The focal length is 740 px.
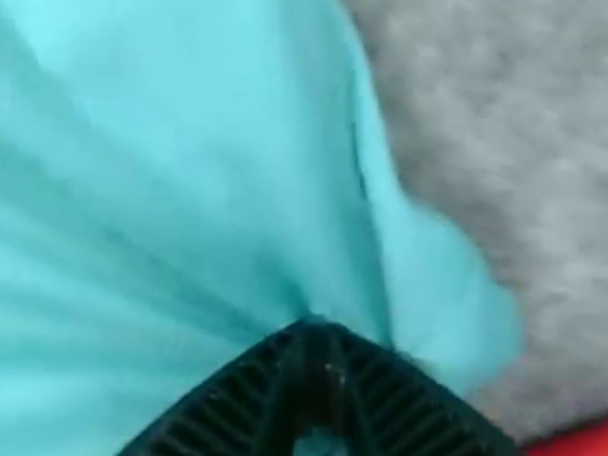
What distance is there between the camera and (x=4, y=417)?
13.5 centimetres

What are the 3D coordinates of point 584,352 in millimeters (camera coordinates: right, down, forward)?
(48, 22, 124)

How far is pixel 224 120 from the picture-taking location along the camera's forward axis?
0.114 meters

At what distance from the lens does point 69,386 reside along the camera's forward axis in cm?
13.3

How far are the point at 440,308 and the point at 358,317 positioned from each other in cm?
1.4

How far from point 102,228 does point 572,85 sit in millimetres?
76

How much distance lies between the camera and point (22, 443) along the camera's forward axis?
0.137 metres

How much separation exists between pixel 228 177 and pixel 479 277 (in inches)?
1.71

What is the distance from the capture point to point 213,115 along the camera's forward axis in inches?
4.48

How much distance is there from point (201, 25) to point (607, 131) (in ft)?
0.203

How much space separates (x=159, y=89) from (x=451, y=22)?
0.044 metres

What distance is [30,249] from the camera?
125 mm

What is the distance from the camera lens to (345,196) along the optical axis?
0.117 metres

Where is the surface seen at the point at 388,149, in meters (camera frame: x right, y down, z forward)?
(0.013, -0.012, 0.112)

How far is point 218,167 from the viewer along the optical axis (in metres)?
0.117

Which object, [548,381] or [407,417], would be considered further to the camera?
[548,381]

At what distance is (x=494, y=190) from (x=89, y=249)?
66mm

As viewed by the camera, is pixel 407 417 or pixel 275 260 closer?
pixel 407 417

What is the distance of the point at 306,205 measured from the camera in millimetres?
118

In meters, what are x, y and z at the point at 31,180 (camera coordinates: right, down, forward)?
(-0.042, -0.007, 0.121)

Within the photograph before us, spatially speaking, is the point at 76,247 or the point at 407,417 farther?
the point at 76,247
